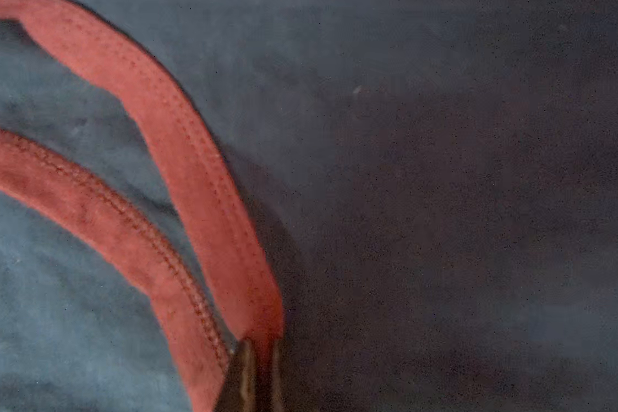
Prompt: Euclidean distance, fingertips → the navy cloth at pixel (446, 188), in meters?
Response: about 0.066 m

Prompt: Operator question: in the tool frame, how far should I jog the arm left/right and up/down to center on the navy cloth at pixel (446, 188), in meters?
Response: right by 0.051 m and up by 0.034 m

